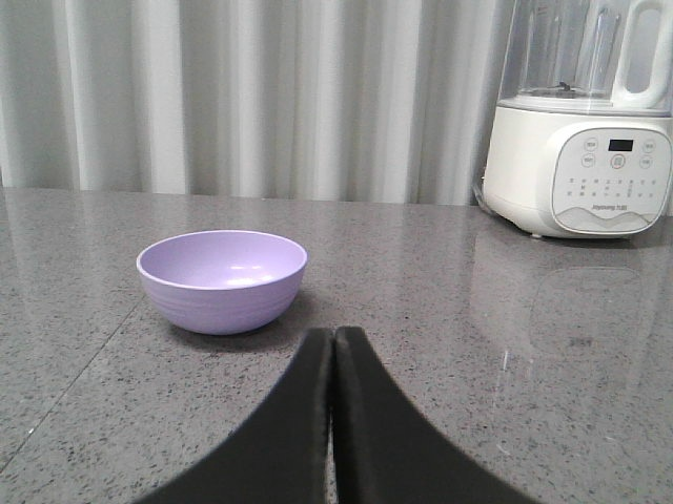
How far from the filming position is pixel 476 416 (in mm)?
337

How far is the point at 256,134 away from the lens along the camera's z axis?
2.758 ft

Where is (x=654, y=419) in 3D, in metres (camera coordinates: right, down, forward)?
(0.206, 0.120, 0.342)

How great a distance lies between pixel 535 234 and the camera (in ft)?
2.327

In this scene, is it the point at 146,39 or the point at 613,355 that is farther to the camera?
the point at 146,39

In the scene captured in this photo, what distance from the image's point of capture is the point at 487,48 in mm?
798

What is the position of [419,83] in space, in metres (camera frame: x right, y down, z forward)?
(0.130, -0.242, 0.832)

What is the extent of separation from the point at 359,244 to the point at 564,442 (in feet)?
1.226

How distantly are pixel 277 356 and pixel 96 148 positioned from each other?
2.038 feet

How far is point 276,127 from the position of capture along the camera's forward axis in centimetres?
85.7

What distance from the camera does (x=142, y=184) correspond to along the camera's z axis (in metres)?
0.898

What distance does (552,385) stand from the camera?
375 millimetres

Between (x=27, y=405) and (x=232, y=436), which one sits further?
(x=27, y=405)

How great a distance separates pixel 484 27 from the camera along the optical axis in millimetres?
798

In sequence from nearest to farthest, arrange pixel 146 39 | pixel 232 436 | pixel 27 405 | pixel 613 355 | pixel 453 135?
pixel 232 436 < pixel 27 405 < pixel 613 355 < pixel 146 39 < pixel 453 135

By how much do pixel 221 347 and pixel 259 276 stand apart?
92mm

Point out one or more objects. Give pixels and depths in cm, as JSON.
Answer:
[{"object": "bowl", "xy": [223, 278], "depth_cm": 47.8}]

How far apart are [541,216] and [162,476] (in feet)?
1.822
